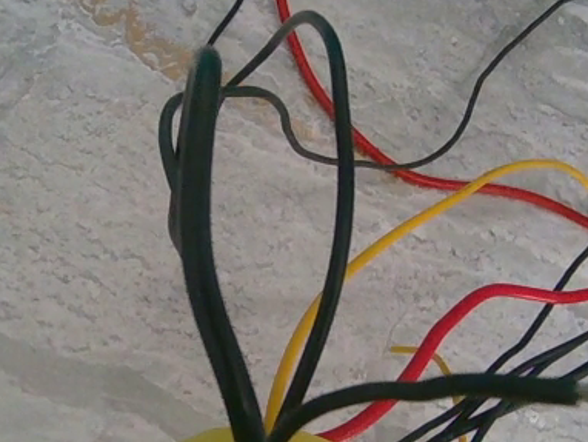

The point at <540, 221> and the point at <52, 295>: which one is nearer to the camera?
point at <52, 295>
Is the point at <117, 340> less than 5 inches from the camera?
no
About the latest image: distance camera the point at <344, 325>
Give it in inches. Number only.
7.1
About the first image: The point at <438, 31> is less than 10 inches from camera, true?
yes
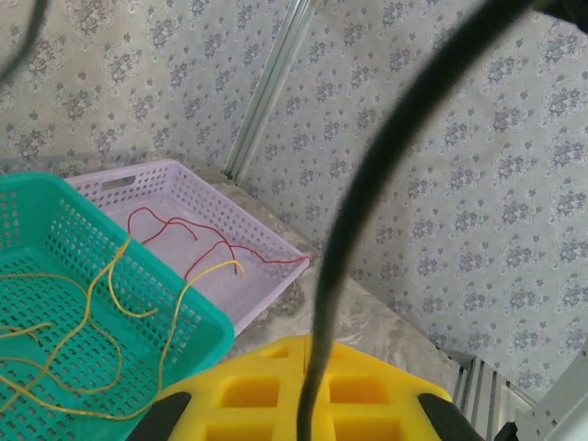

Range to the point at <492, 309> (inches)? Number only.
28.7
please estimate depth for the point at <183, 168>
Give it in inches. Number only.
27.1
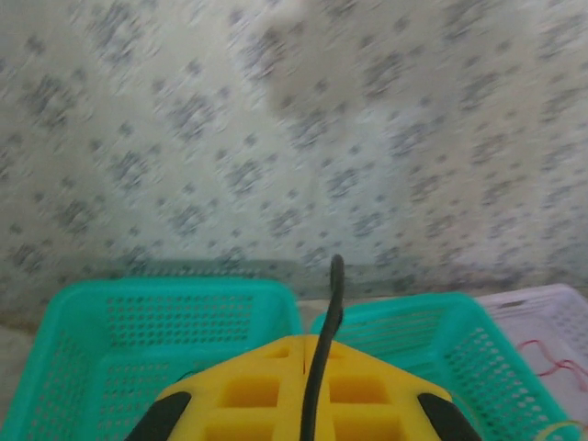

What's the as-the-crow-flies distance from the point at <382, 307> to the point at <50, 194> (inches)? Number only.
15.5
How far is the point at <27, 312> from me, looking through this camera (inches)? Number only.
18.1
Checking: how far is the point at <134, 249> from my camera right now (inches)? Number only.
16.9
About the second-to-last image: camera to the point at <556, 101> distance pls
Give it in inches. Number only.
23.7
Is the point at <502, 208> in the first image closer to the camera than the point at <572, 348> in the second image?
yes
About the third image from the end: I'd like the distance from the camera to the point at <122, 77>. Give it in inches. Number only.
7.0
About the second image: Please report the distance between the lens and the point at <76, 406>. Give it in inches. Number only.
14.4
